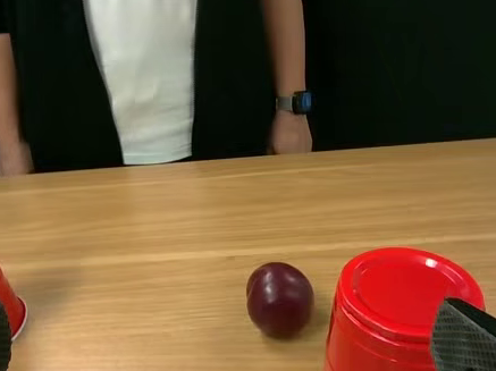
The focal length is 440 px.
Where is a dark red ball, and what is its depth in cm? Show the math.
Pixel: (279, 300)
Opposite edges: (280, 262), (280, 339)
Size in the image = 339 - 262 = 77 px
Real size: about 5.5 cm
Depth = focal length * real size / size in the image = 440 * 5.5 / 77 = 31.4 cm
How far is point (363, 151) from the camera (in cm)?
61.4
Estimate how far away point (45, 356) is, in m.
0.337
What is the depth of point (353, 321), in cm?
19.1
